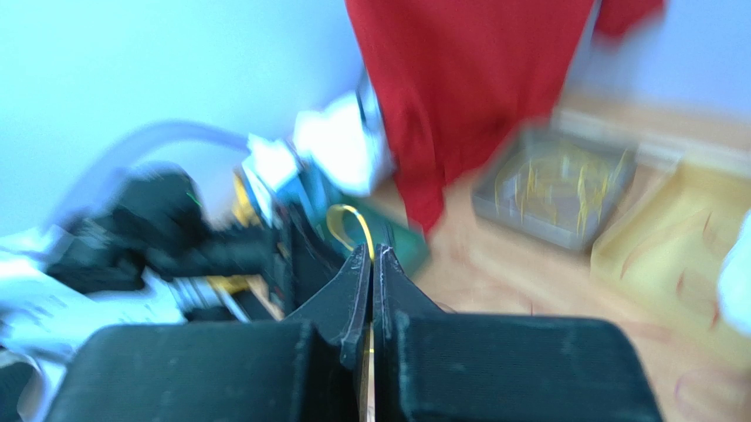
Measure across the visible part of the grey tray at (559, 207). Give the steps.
True span ≈ 19.5 cm
Edges: (494, 159), (616, 205)
Span in the image = √((616 − 494)² + (205 − 159)²) = 130 px
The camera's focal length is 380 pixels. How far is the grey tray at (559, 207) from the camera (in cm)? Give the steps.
Distance from the camera = focal length × true span / span in the image = 380 × 19.5 / 130 = 57.0 cm
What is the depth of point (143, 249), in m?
0.35
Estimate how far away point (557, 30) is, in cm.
54.5
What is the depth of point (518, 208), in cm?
62.5
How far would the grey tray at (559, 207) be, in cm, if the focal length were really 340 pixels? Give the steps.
Distance from the camera = focal length × true span / span in the image = 340 × 19.5 / 130 = 51.0 cm
